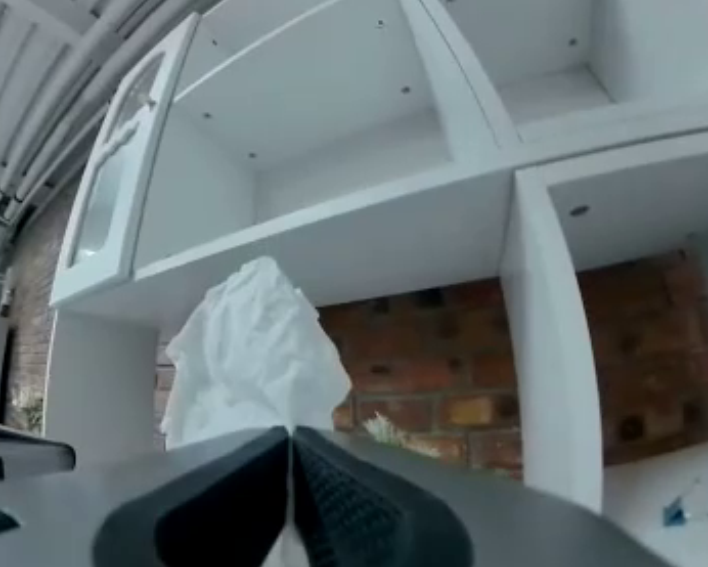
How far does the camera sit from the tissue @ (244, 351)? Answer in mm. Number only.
124
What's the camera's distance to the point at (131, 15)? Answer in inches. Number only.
40.2
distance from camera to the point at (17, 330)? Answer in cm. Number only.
138.9
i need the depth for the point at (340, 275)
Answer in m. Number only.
0.349
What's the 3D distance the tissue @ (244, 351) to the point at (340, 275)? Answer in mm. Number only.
231
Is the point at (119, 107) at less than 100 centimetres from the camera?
Yes
